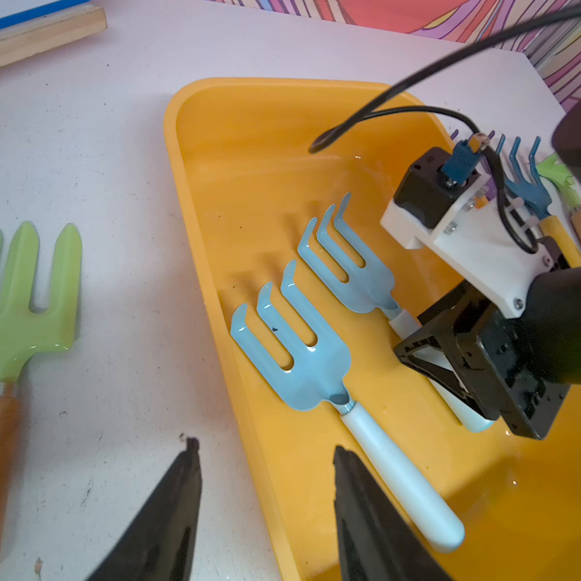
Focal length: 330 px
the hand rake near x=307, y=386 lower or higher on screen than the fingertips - Higher
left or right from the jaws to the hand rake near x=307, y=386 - Right
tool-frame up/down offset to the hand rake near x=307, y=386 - Down: 8.0 cm
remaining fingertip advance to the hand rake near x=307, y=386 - 11.9 cm
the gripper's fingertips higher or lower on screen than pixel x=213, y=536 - Higher
